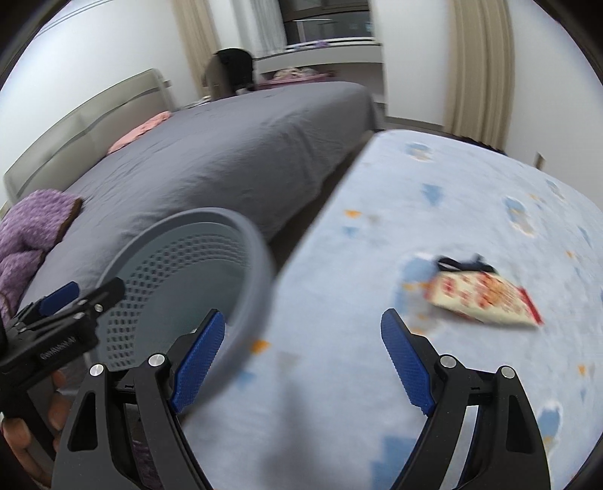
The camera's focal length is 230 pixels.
For point (x=276, y=408) and point (x=311, y=457), whose distance to the camera is larger?
Answer: point (x=276, y=408)
Estimate how far from the lens point (x=285, y=418) is. [inches] Spell it out.
Answer: five inches
Is the separation between point (x=436, y=81) and the camera under 100 inches? Yes or no?
Answer: yes
Need the farther of point (x=166, y=302) and point (x=467, y=132) from the camera.
Answer: point (x=467, y=132)
distance point (x=276, y=408) and point (x=436, y=81)
[inches] Spell it out.
Answer: eighty-three inches
How far off is point (x=210, y=297) from whoever took this picture in inches? Spell it out.
Answer: fifteen inches
